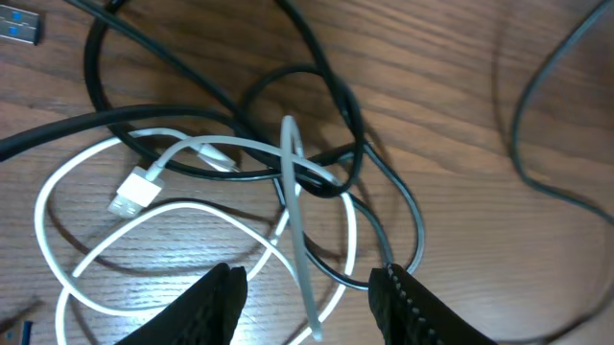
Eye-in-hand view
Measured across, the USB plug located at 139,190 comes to 14 millimetres.
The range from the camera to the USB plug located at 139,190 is 134 millimetres.
